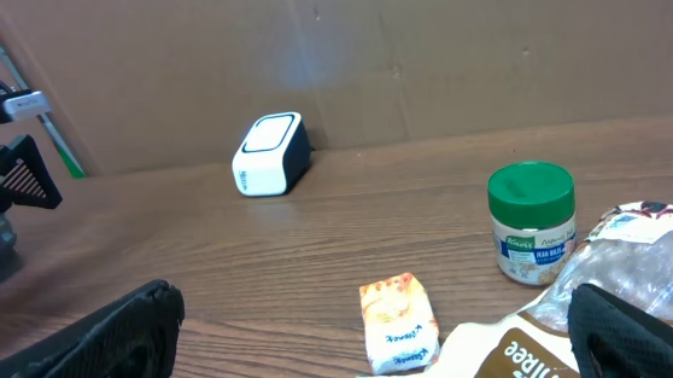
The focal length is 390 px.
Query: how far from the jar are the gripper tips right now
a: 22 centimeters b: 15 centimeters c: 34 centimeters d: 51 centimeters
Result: a: 22 centimeters
